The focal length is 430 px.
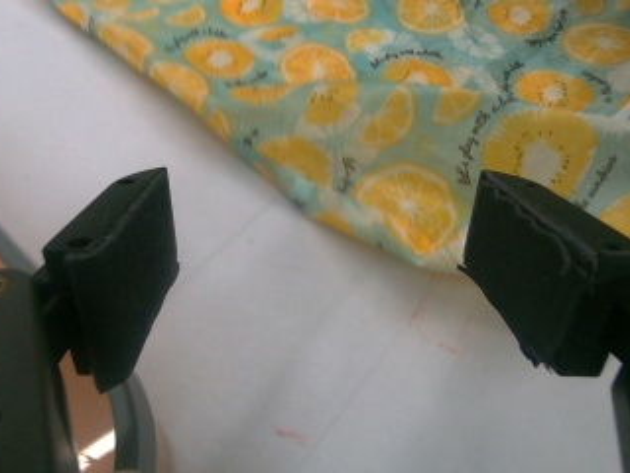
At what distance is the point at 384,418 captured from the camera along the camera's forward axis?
17.6 centimetres

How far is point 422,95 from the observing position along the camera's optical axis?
20.7cm

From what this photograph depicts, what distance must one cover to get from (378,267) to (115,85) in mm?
195

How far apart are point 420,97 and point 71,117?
0.20 metres

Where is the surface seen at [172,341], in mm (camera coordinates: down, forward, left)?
(46, 182, 62)

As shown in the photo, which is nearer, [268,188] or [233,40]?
[268,188]

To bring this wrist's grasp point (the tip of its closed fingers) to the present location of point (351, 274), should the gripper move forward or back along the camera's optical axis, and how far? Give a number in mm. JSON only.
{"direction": "forward", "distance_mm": 101}

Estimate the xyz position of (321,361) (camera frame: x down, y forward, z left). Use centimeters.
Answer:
(5.4, 18.6, -0.3)

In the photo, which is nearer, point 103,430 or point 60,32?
point 103,430

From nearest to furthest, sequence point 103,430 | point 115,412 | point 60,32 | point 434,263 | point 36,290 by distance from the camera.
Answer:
point 36,290 → point 115,412 → point 103,430 → point 434,263 → point 60,32

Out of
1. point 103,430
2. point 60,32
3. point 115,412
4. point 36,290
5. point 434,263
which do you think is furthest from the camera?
point 60,32

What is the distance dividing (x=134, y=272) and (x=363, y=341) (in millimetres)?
128

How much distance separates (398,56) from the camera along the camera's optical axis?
0.951 ft

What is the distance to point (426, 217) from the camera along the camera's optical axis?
0.701 ft

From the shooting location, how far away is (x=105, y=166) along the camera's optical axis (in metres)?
0.23

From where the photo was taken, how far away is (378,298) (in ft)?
0.67

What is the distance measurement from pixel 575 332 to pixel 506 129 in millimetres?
144

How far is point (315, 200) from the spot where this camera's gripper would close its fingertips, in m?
0.12

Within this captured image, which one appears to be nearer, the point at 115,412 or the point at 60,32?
the point at 115,412

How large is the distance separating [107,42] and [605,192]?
293mm

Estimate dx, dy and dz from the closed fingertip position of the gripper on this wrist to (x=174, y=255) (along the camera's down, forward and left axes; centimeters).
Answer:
(0.9, 0.1, 3.6)

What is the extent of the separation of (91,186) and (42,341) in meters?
0.18

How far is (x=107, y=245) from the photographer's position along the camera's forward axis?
0.07m

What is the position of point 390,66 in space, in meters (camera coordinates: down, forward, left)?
(-0.112, 0.283, -0.050)

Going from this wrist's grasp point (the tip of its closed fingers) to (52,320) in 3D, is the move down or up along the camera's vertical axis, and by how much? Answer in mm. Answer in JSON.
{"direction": "down", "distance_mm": 19}

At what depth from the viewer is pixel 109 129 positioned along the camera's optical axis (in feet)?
0.79

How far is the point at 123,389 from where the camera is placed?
0.302ft
